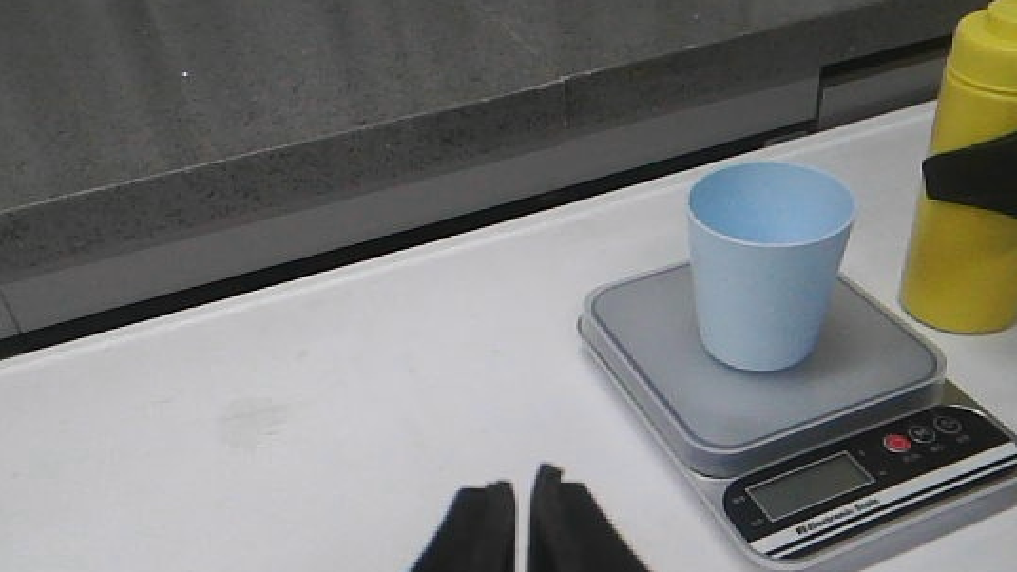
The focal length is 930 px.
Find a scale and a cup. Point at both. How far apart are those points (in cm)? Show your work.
Scale: at (846, 449), depth ≈ 43.6 cm
Cup: at (770, 225), depth ≈ 46.2 cm
Gap across the image ≈ 11.1 cm
Depth gap = 46.2 − 43.6 = 2.6 cm
Straight-line distance = √(gap across the image² + depth gap²) = √(11.1² + 2.6²) = 11.4 cm
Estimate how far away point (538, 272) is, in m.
0.607
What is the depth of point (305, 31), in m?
0.725
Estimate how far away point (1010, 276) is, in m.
0.504
